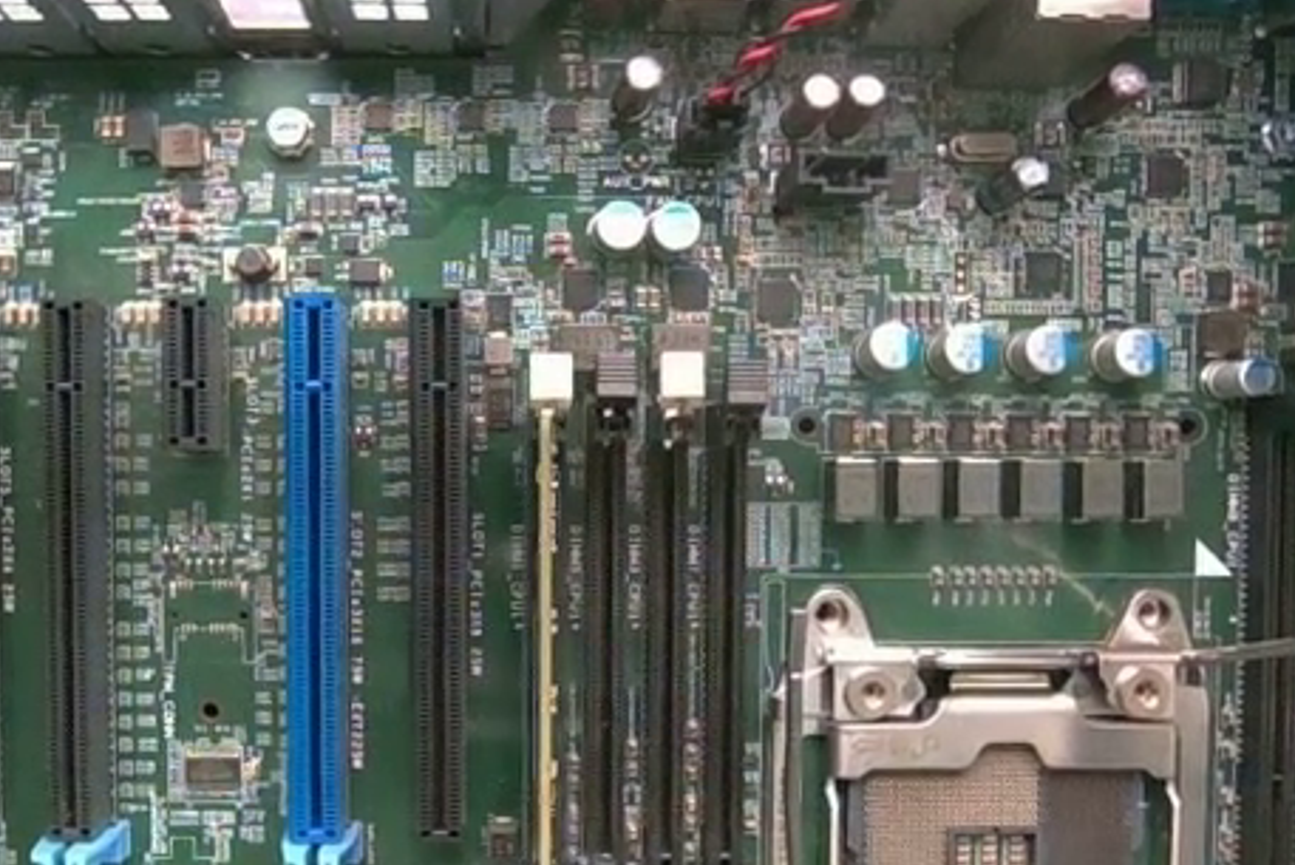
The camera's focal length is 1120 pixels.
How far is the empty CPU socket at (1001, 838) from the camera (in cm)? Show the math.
Real size ~ 6.7 cm
Edge pixels: (828, 836), (1205, 842)
Apparent size = sqrt((1205 - 828)**2 + (842 - 836)**2) = 377 px
Depth = focal length * real size / apparent size = 1120 * 6.7 / 377 = 19.9 cm
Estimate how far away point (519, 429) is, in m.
0.191
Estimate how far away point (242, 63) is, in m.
0.190
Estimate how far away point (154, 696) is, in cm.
19.3
